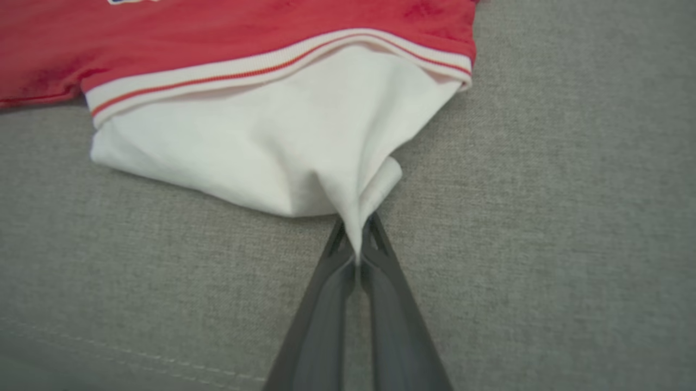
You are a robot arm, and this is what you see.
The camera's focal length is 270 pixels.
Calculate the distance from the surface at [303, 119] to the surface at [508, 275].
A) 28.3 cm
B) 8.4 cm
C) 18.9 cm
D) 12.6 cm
B
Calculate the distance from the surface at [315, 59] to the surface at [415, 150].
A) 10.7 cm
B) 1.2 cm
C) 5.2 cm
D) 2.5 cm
C
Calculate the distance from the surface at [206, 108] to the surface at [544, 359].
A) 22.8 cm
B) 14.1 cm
B
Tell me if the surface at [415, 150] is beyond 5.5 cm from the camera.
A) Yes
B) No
A
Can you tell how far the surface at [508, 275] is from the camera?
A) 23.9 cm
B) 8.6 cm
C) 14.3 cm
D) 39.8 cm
B
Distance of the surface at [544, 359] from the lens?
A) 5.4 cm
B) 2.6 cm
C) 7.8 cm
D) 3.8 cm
C
